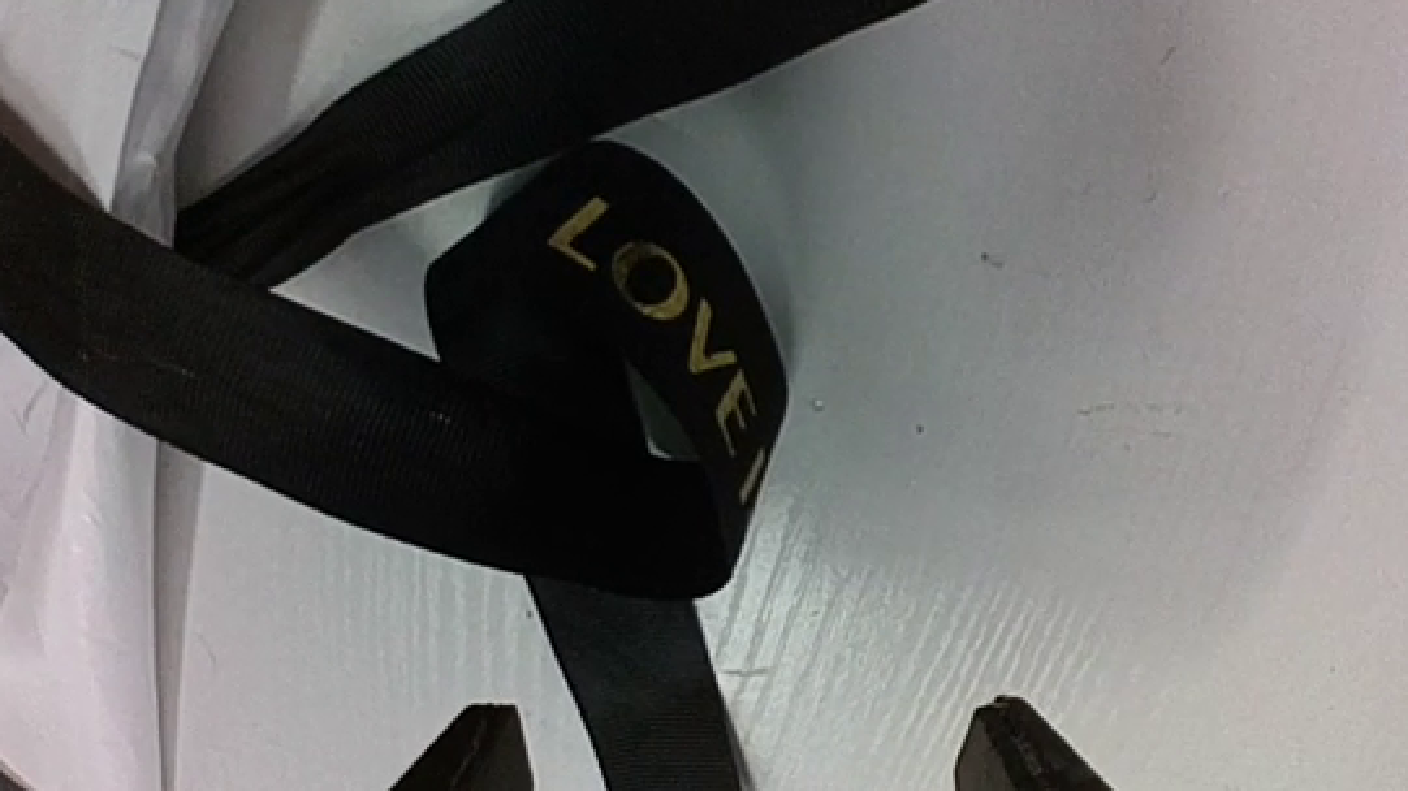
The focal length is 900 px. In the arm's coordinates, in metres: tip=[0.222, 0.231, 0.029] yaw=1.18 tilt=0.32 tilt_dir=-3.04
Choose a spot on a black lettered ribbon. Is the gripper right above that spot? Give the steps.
Black lettered ribbon: pixel (514, 477)
Going straight down, the gripper lands at: (793, 596)
Offset right in the image ~ -0.031 m
Offset up in the image ~ 0.027 m
Image right, in the arm's axes = (cos(yaw), sin(yaw)) = (cos(1.18), sin(1.18)) = (0.381, 0.925)
Image up, in the arm's axes = (-sin(yaw), cos(yaw)) = (-0.925, 0.381)
Move = offset right * image right + offset up * image up = -0.031 * (0.381, 0.925) + 0.027 * (-0.925, 0.381) = (-0.037, -0.018) m
New position = tip + move = (0.222, 0.231) + (-0.037, -0.018) = (0.185, 0.213) m
Length of the move = sqrt((-0.037)**2 + (-0.018)**2) = 0.041 m
Lined up (within 0.02 m)? 0.041 >= 0.02, so no
